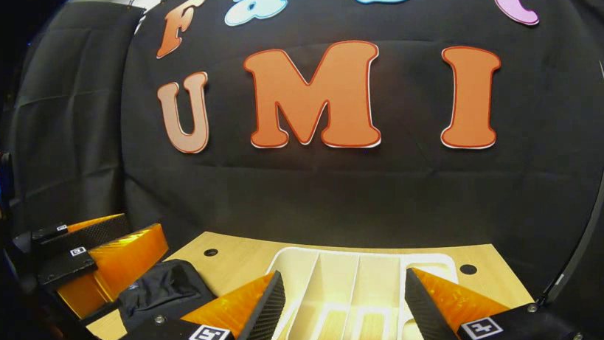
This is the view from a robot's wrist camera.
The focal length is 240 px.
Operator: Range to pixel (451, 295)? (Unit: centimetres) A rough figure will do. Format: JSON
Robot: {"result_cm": 9}
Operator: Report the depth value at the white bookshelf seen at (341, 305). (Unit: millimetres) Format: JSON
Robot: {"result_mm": 417}
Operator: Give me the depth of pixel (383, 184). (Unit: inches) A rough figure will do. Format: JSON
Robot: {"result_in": 21}
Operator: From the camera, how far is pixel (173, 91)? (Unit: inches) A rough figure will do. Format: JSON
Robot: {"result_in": 27}
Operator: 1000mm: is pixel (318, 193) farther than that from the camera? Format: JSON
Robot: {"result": false}
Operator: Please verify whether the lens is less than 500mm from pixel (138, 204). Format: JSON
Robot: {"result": false}
